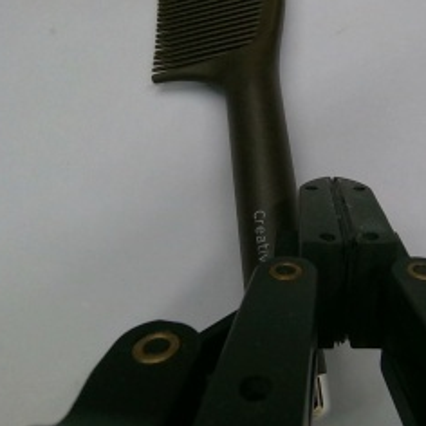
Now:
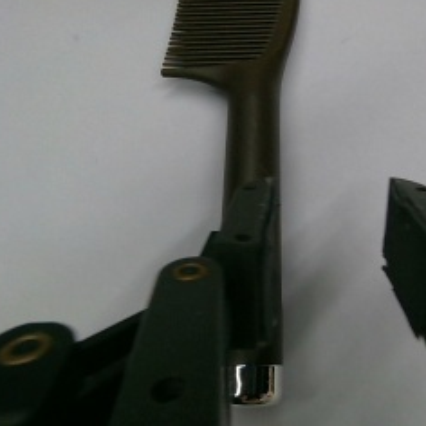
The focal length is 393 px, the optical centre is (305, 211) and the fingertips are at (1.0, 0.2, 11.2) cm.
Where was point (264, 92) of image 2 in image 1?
[263, 81]
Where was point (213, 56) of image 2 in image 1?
[202, 52]
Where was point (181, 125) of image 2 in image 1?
[179, 126]
